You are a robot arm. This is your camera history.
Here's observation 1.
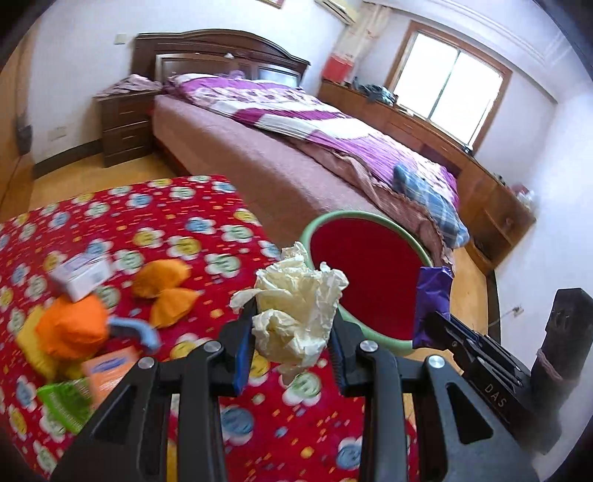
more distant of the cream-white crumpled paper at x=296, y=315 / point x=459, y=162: point x=459, y=162
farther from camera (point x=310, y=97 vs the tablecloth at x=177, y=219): point x=310, y=97
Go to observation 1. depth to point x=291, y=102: 1.57 metres
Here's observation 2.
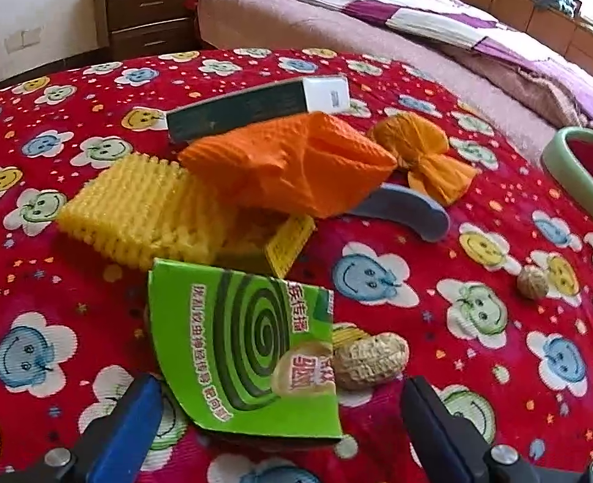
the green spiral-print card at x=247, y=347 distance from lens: 0.11 metres
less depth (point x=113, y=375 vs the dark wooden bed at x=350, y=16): point x=113, y=375
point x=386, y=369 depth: 0.12 metres
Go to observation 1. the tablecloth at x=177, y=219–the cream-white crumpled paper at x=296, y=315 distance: 0.25 metres
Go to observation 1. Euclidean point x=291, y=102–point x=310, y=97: 0.79 metres
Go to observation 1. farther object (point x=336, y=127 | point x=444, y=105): point x=444, y=105
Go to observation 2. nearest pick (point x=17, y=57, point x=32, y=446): point x=32, y=446
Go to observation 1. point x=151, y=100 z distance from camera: 1.10 metres
